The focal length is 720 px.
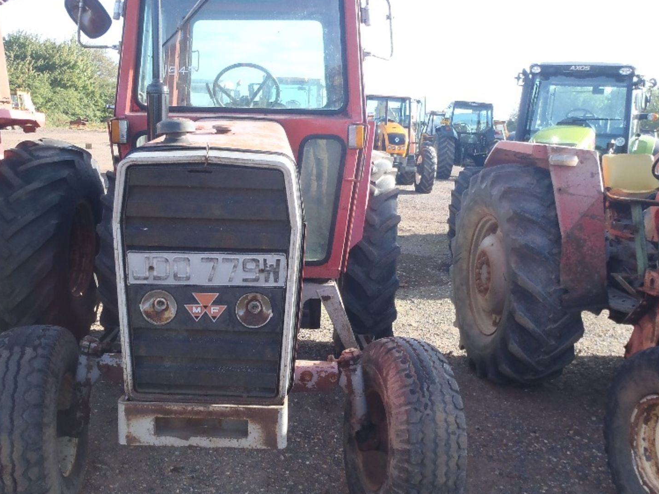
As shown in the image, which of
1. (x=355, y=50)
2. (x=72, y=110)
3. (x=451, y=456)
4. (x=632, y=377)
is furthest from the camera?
(x=72, y=110)

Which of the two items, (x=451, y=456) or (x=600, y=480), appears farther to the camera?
(x=600, y=480)

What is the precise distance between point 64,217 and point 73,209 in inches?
6.0

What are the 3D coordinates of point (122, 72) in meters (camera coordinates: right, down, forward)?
(-1.06, -0.89, 3.65)

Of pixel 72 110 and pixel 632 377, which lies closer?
pixel 632 377

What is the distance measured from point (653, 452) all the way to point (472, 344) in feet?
5.28

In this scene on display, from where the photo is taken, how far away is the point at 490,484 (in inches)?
132

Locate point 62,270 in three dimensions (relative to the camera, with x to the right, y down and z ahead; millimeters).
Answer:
(-1576, 136, 4190)

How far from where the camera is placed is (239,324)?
267 centimetres

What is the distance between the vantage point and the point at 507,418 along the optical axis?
402 centimetres

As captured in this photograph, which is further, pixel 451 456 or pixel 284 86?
pixel 284 86

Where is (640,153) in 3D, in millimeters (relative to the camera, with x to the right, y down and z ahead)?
(2741, -829, 6511)

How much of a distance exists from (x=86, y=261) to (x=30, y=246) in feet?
3.29

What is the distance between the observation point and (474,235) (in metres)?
4.86

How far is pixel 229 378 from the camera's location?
2707 millimetres

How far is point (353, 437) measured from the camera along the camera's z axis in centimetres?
293

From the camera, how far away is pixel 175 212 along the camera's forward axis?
8.29ft

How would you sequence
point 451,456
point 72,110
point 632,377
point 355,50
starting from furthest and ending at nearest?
point 72,110, point 355,50, point 632,377, point 451,456

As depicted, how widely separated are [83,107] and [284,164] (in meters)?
34.1

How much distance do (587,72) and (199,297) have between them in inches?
268

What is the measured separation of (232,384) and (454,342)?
295cm

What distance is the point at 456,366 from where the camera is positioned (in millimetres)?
4793

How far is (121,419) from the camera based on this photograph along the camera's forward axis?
260cm
